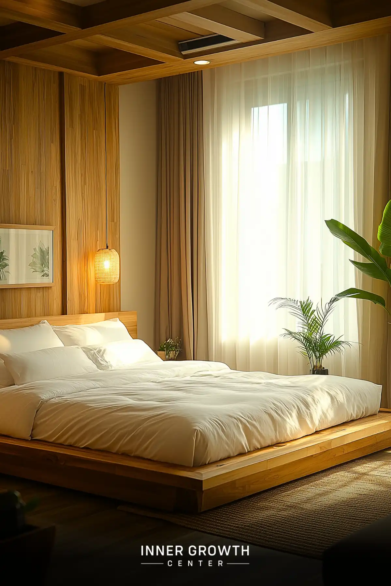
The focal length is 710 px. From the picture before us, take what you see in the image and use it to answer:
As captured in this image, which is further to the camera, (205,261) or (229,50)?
(205,261)

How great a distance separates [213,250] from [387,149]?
1.88m

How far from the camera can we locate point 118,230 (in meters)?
6.44

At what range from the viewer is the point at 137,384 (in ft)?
15.2

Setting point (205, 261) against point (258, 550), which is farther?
point (205, 261)

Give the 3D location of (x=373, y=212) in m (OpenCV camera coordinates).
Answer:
(1.42, -0.64, 5.67)

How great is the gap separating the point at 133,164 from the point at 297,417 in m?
3.44

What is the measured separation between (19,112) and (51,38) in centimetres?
88

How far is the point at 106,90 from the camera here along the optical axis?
6.30m

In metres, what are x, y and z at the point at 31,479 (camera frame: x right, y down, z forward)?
(-0.95, 1.08, 4.15)

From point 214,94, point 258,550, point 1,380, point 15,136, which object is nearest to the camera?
point 258,550

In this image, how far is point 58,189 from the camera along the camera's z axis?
5902mm

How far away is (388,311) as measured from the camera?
529cm

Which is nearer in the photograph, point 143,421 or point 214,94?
point 143,421

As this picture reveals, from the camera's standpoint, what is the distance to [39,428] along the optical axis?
13.7 ft

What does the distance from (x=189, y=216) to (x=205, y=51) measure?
5.82 ft

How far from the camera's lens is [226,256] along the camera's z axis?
262 inches

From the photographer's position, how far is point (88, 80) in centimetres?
612

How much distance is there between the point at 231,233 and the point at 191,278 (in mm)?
620

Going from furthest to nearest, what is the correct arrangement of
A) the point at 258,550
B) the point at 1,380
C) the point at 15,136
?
the point at 15,136 > the point at 1,380 > the point at 258,550

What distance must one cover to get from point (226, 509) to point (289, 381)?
146 centimetres

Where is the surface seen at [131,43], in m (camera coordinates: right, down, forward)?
(-0.46, -1.78, 5.11)

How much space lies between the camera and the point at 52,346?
525 cm
